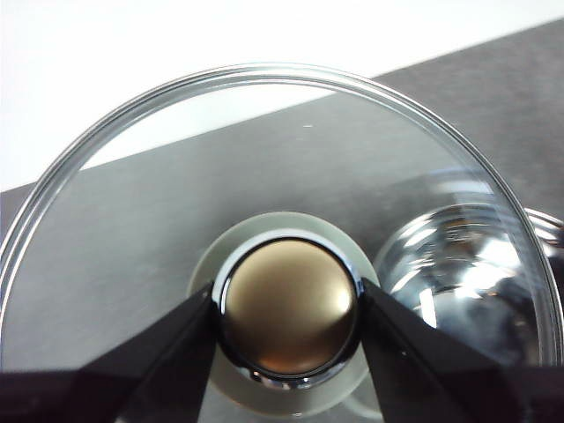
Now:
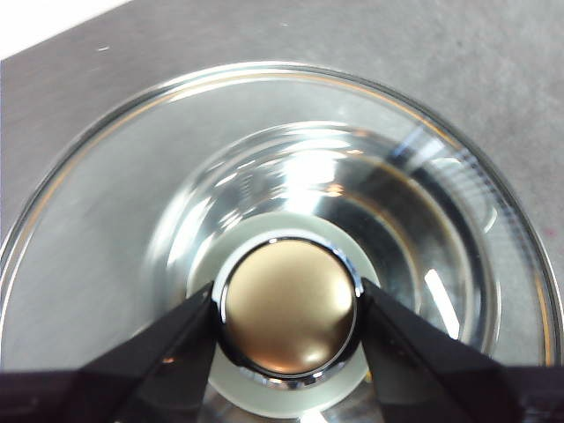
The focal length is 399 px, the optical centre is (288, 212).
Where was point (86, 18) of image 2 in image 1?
[294, 102]
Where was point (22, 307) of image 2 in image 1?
hidden
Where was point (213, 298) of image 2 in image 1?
moved
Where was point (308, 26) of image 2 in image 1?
[470, 129]
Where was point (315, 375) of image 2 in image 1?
moved
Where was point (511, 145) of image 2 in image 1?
out of view
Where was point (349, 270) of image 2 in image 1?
moved
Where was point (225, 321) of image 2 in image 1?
moved
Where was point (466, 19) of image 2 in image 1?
out of view
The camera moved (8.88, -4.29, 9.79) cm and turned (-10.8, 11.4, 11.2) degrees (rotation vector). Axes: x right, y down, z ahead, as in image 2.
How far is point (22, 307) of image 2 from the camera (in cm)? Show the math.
In image 1: hidden, so can't triangulate
Depth ≈ 39.3 cm
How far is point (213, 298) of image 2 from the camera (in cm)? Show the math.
In image 1: it moved, so can't triangulate
Depth ≈ 11.5 cm
